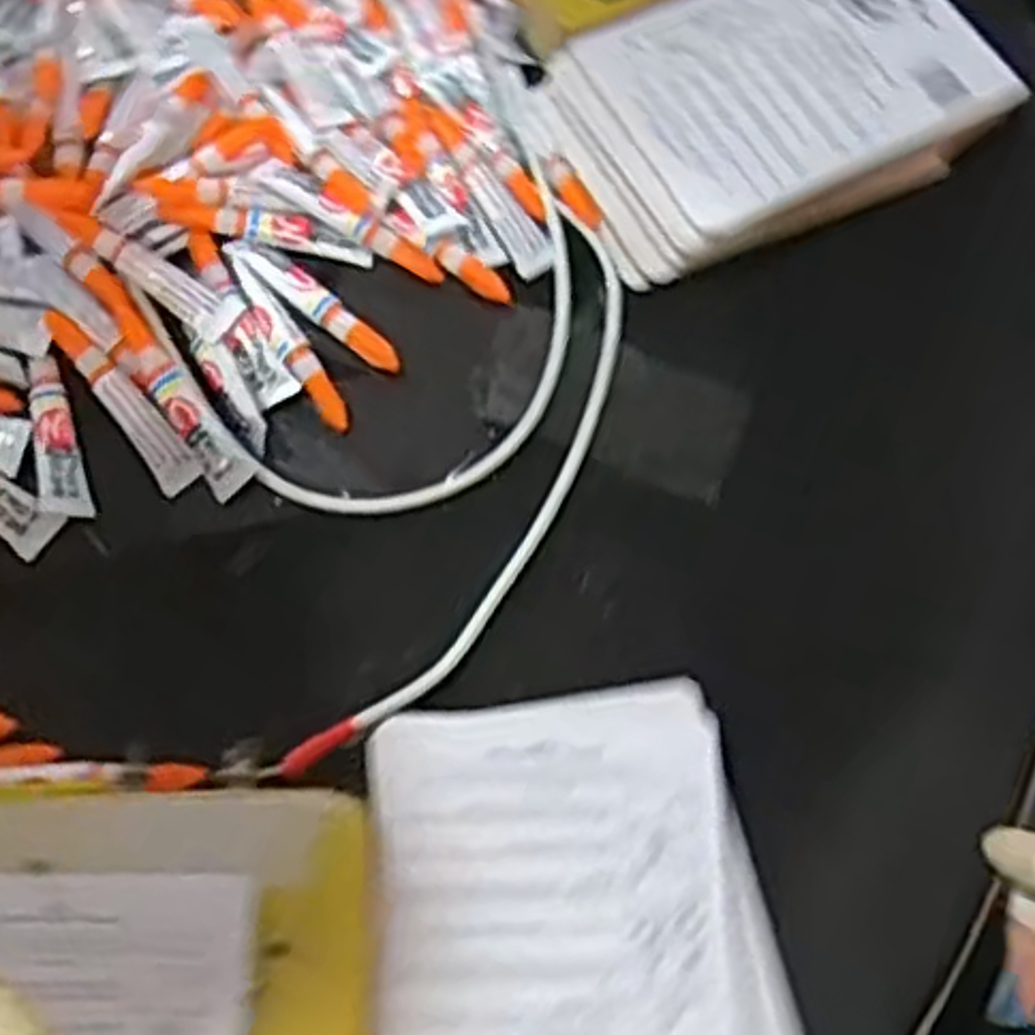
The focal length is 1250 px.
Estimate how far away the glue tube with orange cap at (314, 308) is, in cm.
50.2
